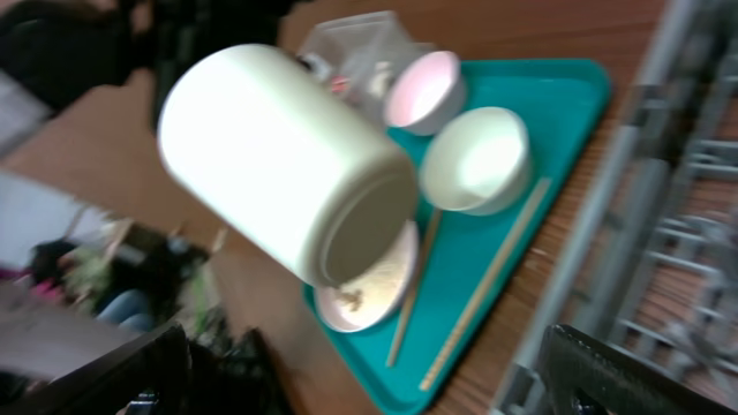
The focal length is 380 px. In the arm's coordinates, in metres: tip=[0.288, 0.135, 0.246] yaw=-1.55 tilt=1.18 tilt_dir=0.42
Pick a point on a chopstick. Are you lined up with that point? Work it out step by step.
Chopstick: pixel (542, 186)
Where the gripper would land if lowered straight down: (626, 413)
Gap right in the image ~ -0.007 m
Gap up in the image ~ 0.195 m
Image right, in the arm's axes = (cos(yaw), sin(yaw)) = (cos(-1.55), sin(-1.55)) = (0.021, -1.000)
Image up, in the arm's axes = (-sin(yaw), cos(yaw)) = (1.000, 0.021)
Move = gap right * image right + gap up * image up = -0.007 * (0.021, -1.000) + 0.195 * (1.000, 0.021) = (0.195, 0.011) m
Goal = tip + move = (0.288, 0.135) + (0.195, 0.011) = (0.483, 0.146) m
Distance to move = sqrt(0.195**2 + 0.011**2) = 0.195 m
Lined up (within 0.02 m)? 0.195 >= 0.02, so no
